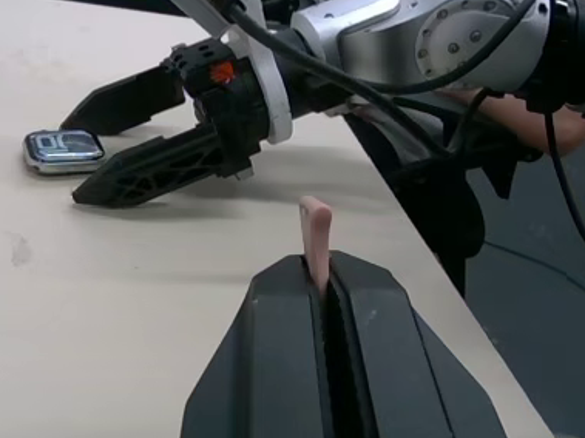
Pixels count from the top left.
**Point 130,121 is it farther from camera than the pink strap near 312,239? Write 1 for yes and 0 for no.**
1

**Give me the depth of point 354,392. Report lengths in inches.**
approximately 2.7 inches

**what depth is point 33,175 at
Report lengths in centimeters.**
approximately 31.3 centimeters

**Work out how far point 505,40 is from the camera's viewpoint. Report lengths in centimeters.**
approximately 32.1 centimeters

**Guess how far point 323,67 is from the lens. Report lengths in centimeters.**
approximately 29.2 centimeters

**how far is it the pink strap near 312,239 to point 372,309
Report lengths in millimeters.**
approximately 15 millimeters

